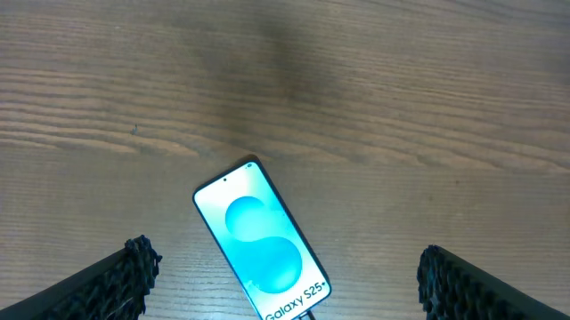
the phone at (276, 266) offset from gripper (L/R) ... left: 1.0cm
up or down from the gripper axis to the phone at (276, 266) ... down
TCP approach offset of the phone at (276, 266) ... 13.8cm
